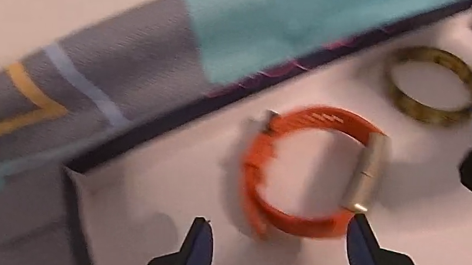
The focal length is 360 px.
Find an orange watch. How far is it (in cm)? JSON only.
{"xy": [322, 118], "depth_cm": 18.2}
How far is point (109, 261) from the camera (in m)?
0.145
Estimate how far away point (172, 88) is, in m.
0.241
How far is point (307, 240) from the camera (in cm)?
15.4
